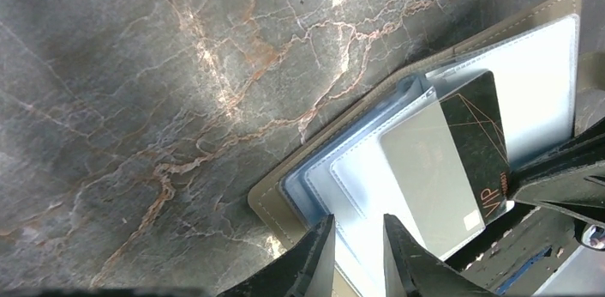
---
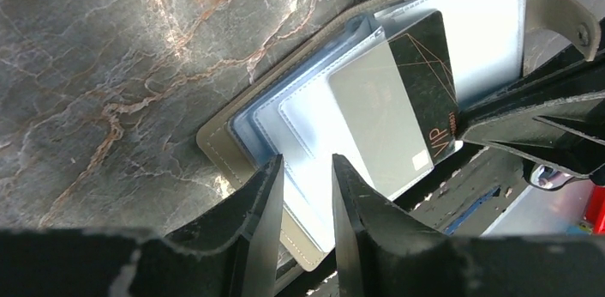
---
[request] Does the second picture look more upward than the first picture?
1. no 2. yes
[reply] 1. no
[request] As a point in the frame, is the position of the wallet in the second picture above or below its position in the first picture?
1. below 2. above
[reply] 2. above
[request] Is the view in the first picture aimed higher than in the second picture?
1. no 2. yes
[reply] 2. yes
